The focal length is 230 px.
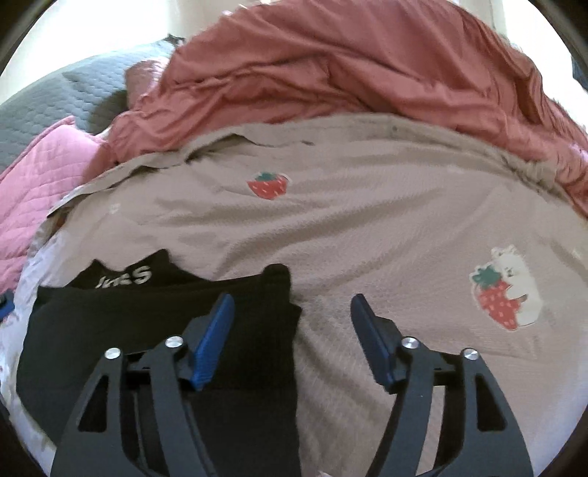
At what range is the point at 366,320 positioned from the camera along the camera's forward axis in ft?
0.301

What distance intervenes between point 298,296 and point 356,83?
0.401m

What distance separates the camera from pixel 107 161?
520mm

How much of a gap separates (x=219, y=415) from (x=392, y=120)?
16.90 inches

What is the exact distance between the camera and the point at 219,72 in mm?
358

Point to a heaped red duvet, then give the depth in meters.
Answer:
[349, 62], 0.313 meters

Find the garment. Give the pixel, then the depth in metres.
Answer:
(154, 330), 0.147 metres

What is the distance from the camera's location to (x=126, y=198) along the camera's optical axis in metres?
0.344

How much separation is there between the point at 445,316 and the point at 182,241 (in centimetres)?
27.6

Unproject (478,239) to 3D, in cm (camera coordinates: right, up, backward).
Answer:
(19.7, 0.2, -17.9)

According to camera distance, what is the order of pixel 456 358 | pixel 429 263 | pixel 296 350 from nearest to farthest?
pixel 456 358 → pixel 296 350 → pixel 429 263

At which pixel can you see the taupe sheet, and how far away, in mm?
[367, 219], 222 mm

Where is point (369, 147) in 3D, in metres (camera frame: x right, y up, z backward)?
(0.115, 0.140, -0.302)

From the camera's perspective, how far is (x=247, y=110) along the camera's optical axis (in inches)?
15.85

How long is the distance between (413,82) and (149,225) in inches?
20.08

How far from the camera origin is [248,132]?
1.187 feet

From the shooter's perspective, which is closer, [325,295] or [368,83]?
[325,295]

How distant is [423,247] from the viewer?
18.8cm

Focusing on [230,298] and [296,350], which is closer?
[230,298]

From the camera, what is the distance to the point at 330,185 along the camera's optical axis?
26.2 centimetres

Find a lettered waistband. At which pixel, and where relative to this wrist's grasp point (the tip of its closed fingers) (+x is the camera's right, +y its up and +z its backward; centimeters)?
(124, 278), offset (-18.4, -0.4, -6.4)
